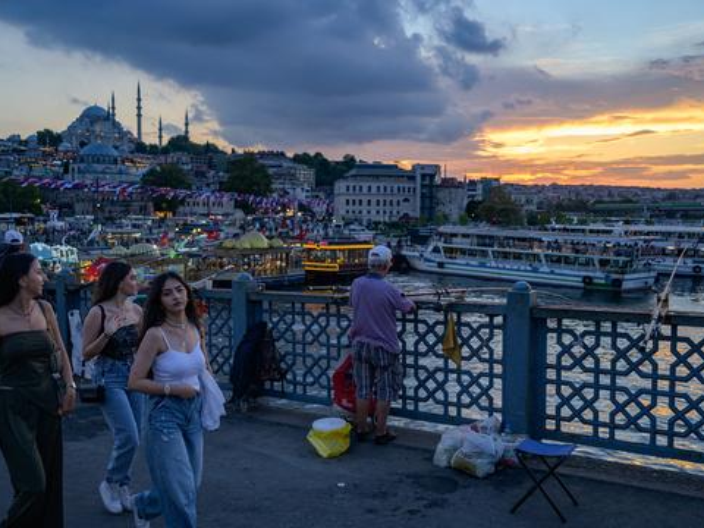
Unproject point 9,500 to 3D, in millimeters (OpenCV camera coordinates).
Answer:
(-2554, 1767, 4663)

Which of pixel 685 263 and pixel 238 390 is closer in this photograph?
pixel 238 390

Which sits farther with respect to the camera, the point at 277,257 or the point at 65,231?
the point at 65,231

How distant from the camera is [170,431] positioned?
3471mm

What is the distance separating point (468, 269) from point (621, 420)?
4195cm

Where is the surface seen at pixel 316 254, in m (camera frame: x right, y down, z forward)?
(-2.88, -0.75, 50.74)

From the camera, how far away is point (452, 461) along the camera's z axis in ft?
17.2

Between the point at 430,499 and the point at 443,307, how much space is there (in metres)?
1.69

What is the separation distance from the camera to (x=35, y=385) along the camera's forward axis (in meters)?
3.42

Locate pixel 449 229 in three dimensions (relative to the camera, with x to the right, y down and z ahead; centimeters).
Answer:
(933, -331, 6182)

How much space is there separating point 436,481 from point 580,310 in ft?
5.93

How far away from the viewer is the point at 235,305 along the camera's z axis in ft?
22.7

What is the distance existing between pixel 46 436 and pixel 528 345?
149 inches

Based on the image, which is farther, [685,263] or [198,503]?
[685,263]

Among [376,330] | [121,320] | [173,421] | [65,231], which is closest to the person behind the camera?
[173,421]

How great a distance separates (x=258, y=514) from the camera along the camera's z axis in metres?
4.48

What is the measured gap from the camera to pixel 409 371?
20407 millimetres

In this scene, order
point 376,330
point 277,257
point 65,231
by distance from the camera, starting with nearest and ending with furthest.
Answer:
point 376,330 < point 277,257 < point 65,231

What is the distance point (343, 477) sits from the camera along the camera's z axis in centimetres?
514

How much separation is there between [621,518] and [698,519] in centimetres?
50

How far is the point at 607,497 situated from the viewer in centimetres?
474

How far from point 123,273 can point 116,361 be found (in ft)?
2.06

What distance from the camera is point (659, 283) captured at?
53.1 metres
